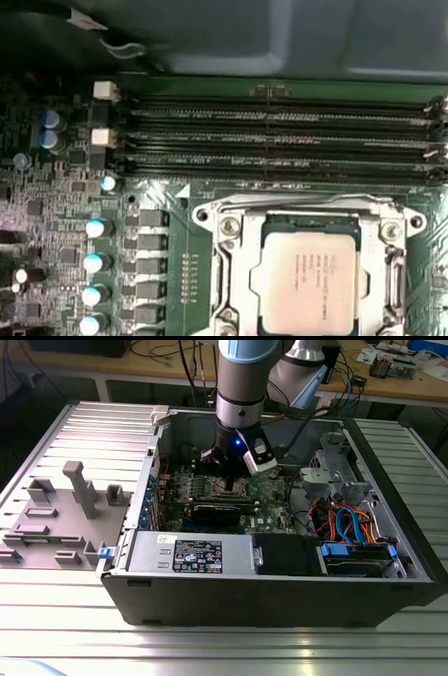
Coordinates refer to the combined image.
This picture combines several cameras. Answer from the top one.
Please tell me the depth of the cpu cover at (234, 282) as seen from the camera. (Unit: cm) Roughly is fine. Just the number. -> 19
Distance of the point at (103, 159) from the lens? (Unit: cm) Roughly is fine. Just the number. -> 19
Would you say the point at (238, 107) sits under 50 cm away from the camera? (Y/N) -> Y
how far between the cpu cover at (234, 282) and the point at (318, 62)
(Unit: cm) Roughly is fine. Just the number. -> 10
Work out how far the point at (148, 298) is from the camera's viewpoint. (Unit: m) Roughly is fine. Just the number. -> 0.20
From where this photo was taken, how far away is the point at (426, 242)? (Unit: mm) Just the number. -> 193
